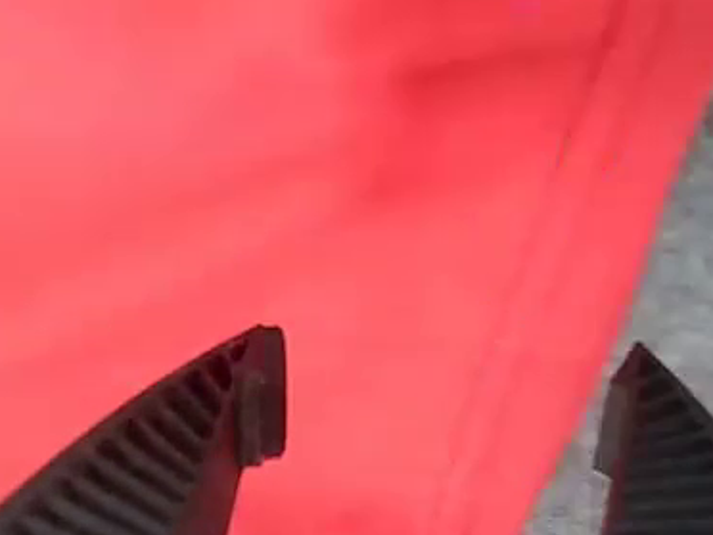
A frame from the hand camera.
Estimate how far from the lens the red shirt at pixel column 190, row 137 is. 15.7 cm
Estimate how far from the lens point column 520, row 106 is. 15.7 cm
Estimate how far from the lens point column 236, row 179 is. 16.2 cm
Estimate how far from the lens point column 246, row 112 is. 15.5 cm
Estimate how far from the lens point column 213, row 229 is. 16.8 cm
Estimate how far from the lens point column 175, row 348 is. 18.1 cm
